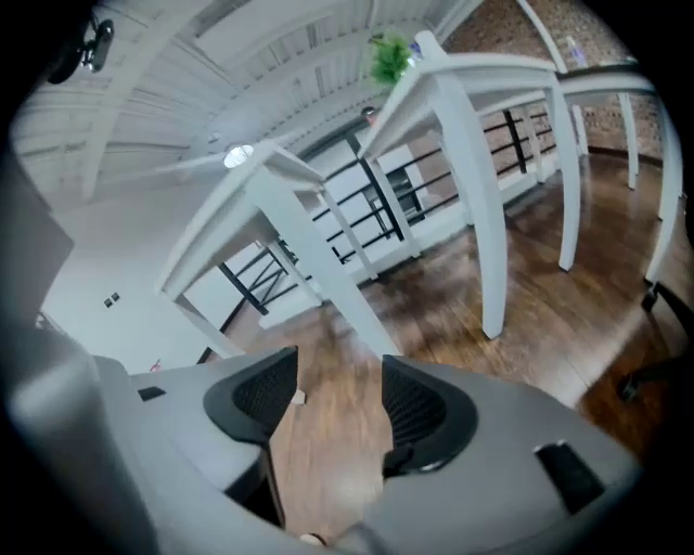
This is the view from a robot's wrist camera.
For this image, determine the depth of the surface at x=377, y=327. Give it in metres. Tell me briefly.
About 0.40 metres from the camera.
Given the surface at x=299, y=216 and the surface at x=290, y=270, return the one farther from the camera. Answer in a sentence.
The surface at x=290, y=270 is more distant.
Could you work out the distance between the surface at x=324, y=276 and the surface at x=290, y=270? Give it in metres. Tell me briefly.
approx 0.96 metres
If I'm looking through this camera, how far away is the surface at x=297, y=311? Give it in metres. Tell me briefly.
1.44 metres from the camera.
